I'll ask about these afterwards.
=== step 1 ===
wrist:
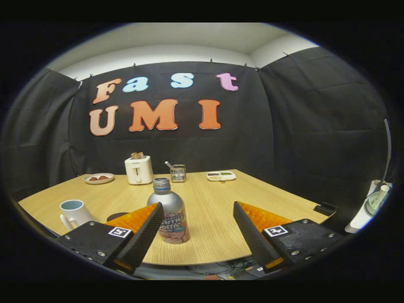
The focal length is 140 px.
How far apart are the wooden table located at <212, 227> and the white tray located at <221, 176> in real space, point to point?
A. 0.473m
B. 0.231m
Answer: A
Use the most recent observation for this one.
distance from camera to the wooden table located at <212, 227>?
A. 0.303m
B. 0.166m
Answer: A
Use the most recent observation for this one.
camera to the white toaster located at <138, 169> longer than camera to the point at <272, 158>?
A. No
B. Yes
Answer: A
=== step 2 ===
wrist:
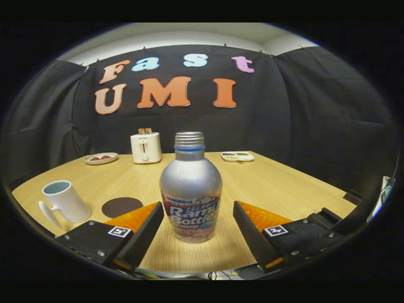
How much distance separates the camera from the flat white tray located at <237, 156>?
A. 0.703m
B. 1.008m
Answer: A
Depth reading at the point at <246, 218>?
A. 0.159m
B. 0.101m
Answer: B
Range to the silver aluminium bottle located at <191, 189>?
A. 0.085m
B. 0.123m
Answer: B
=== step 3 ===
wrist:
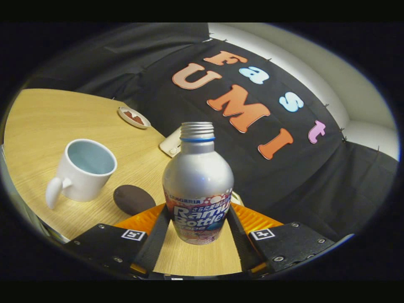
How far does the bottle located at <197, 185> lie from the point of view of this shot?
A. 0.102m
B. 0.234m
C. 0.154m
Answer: A
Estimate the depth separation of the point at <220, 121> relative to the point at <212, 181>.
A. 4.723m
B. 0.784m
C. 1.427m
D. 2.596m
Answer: B
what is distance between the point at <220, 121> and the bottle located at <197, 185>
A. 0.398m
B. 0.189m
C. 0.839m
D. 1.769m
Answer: C
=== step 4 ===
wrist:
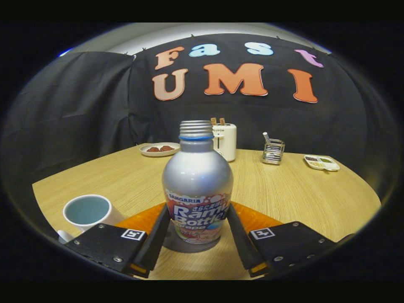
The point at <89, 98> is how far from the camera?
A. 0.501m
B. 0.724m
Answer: B
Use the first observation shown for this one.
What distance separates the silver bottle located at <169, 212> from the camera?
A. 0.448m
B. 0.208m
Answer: B
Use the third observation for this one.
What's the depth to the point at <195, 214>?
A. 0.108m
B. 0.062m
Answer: A
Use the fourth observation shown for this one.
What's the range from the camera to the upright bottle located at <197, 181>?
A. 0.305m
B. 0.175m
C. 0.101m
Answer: C
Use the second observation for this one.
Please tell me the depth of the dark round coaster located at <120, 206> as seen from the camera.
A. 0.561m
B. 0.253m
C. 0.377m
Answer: B
